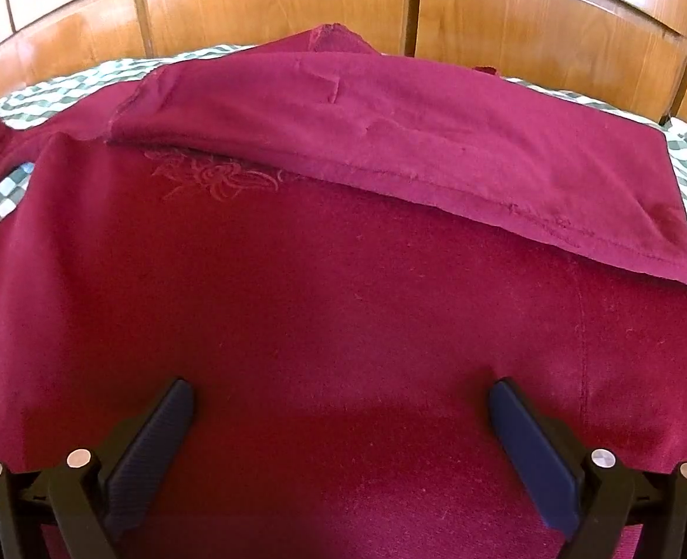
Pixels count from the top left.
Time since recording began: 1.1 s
[request] how far the dark red cotton garment seen at [344, 314] from point [435, 307]
(Unit: millimetres) A rough figure will do. Use a full sentence.
[reply] Measured point to point, the dark red cotton garment seen at [344, 314] and point [435, 307] are 30 mm apart.
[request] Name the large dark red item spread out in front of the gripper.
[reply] It is a piece of dark red fabric, which looks like a garment or cloth with a folded edge.
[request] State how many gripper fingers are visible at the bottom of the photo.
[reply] Two gripper fingers
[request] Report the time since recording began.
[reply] 1.1 s
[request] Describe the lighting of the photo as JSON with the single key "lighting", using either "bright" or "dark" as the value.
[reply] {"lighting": "bright"}
